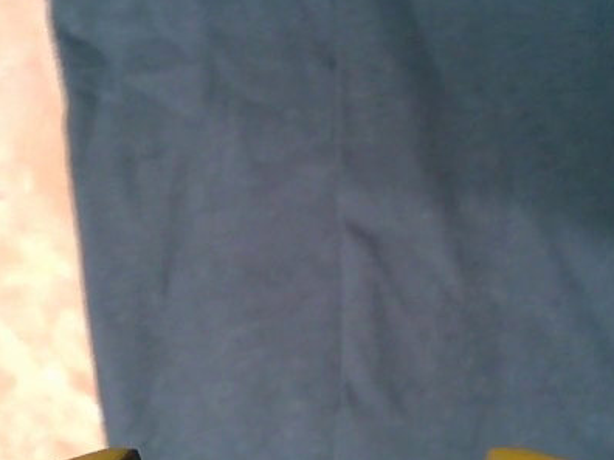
<question>Point (58, 446) and point (532, 87): which is further from the camera?</question>
<answer>point (58, 446)</answer>
<question>Point (22, 391) and point (518, 394): which is further from the camera?</question>
<answer>point (22, 391)</answer>
<question>Point (189, 343) and point (10, 349): which is further from the camera?</question>
<answer>point (10, 349)</answer>
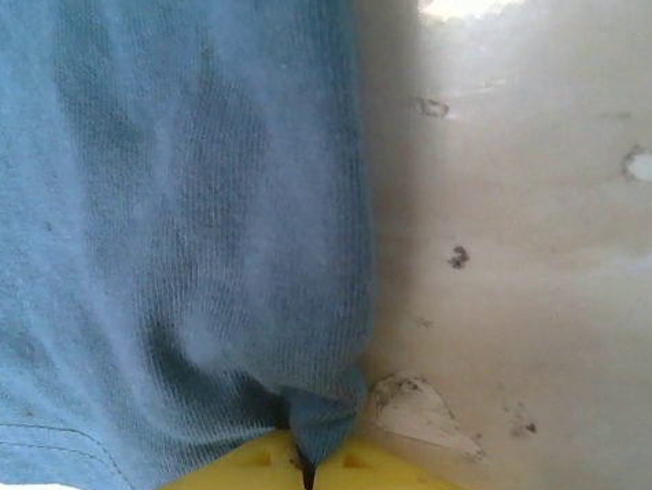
<question>Point (596, 464) and point (36, 218): which is further from the camera?</question>
<answer>point (36, 218)</answer>
